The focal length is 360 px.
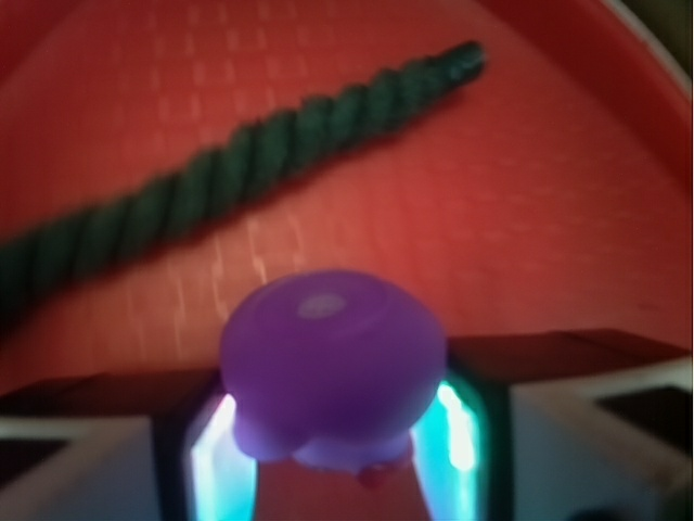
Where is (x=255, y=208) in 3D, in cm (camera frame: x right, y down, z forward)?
(-1.6, -1.2, 7.9)

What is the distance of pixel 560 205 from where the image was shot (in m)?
0.090

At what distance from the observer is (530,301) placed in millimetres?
85

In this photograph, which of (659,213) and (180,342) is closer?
(180,342)

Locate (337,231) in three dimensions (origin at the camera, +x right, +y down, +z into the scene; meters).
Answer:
(0.002, -0.008, 0.081)

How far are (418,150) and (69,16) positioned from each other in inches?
3.60

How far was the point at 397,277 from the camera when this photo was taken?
0.081 m

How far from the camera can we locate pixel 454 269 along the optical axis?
0.273 feet

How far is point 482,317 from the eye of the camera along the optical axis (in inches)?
3.24

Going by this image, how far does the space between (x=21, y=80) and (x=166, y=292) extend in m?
0.062

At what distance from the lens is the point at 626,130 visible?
0.097 metres

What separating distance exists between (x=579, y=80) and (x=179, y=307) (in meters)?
0.122

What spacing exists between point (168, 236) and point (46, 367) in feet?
0.119

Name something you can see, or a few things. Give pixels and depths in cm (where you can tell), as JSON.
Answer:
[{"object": "red tray", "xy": [542, 217], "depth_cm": 8.9}, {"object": "purple toy", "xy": [331, 375]}, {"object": "dark green rope", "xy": [234, 190]}]

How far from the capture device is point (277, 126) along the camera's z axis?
0.075m

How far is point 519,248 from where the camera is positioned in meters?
0.086

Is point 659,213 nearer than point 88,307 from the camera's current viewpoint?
No
